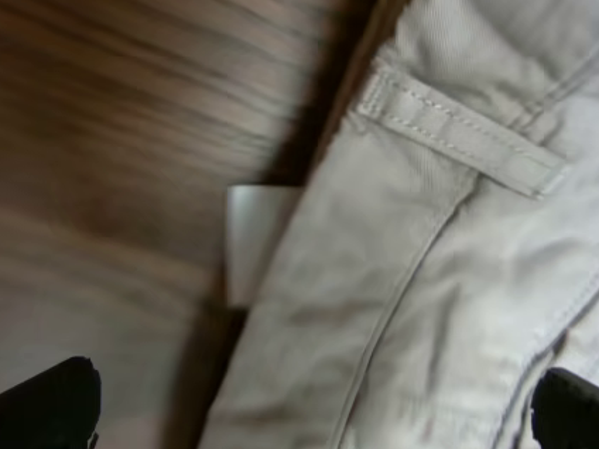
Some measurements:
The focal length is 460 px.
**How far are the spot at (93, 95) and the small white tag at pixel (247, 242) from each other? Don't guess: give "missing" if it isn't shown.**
~5.5 centimeters

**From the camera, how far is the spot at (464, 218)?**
~13.7 centimeters

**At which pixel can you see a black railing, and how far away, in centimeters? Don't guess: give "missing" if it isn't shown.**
missing

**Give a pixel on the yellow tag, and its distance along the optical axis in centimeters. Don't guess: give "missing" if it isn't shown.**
missing

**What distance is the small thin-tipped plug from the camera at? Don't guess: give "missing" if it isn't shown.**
missing

